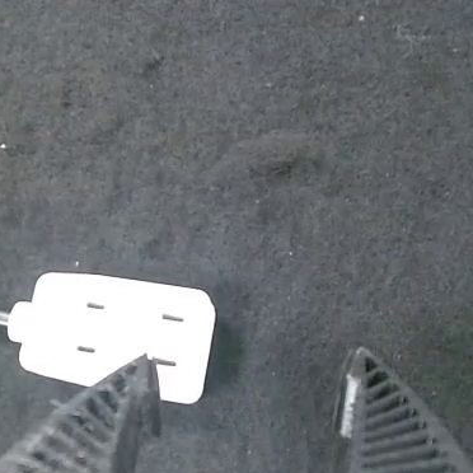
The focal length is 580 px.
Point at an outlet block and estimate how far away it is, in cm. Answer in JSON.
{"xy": [113, 333], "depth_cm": 15.0}
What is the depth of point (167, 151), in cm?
18.1
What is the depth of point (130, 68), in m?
0.188
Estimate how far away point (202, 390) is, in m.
0.165
